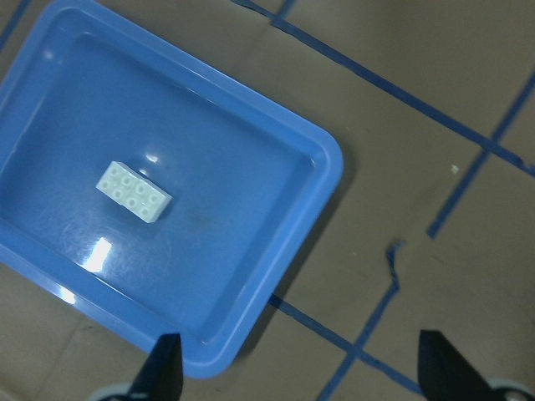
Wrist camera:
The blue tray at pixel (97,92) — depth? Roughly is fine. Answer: 40 cm.
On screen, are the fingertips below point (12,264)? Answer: Yes.
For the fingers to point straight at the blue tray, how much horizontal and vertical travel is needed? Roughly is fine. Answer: Left by 19 cm, then up by 15 cm.
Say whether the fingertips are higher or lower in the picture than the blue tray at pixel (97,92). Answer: Lower.
